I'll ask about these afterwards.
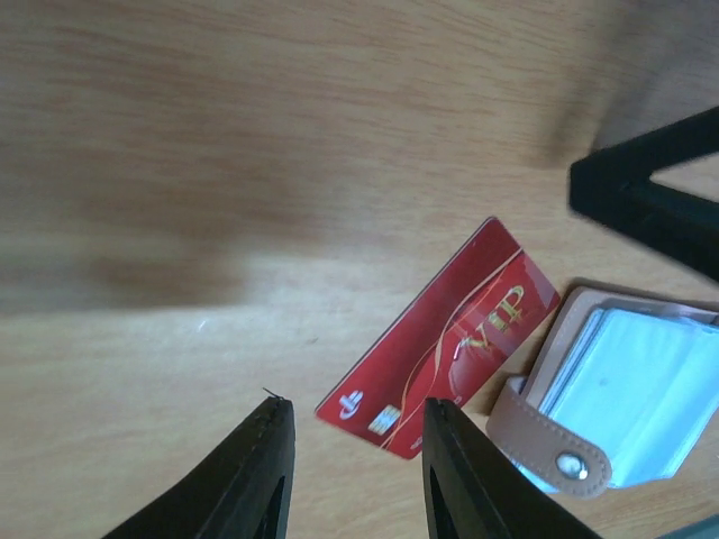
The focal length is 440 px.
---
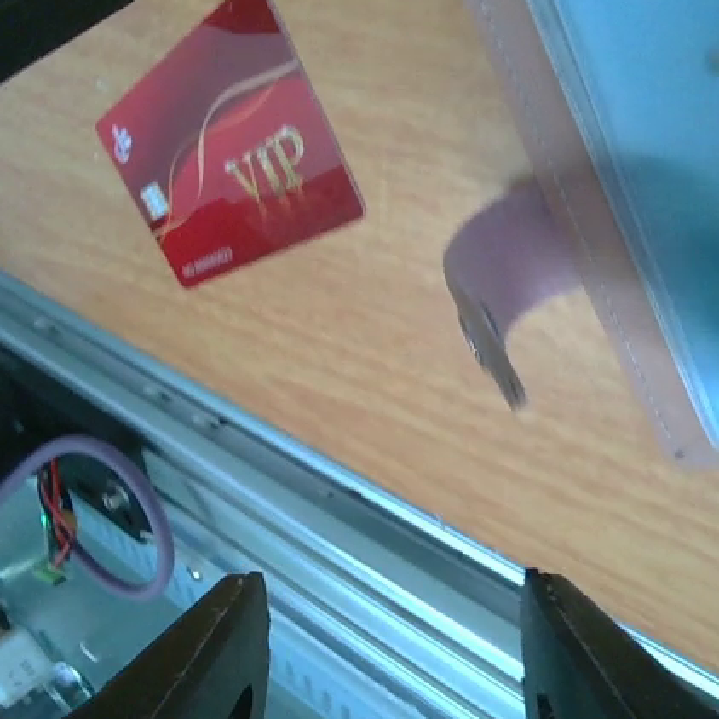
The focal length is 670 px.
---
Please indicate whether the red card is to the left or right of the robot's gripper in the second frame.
left

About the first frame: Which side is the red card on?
right

